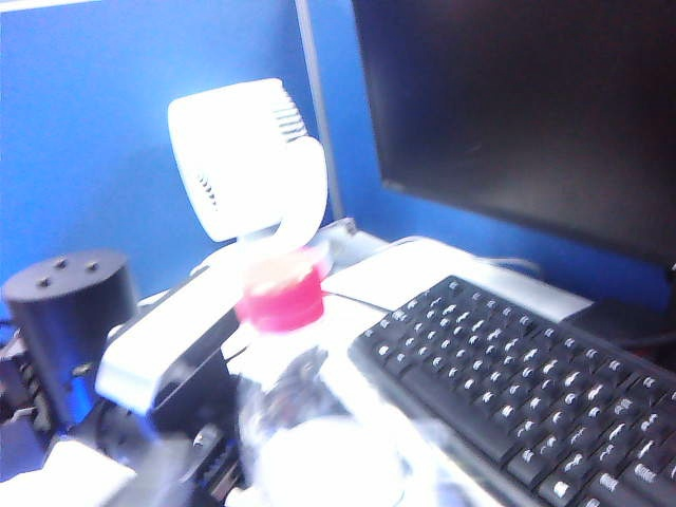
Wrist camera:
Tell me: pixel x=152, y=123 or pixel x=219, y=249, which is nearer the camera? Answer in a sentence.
Comparing how far pixel x=152, y=123 and pixel x=219, y=249 are from the camera, the nearer is pixel x=152, y=123.
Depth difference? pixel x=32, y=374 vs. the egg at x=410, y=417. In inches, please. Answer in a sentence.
No egg in view, so I can't say.
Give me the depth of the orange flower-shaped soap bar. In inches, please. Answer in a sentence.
I can't tell, because I don't see any orange flower-shaped soap bar.
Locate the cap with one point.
x=281, y=300
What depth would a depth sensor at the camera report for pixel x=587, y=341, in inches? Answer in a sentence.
From where the picture was taken, pixel x=587, y=341 is about 15.4 inches away.
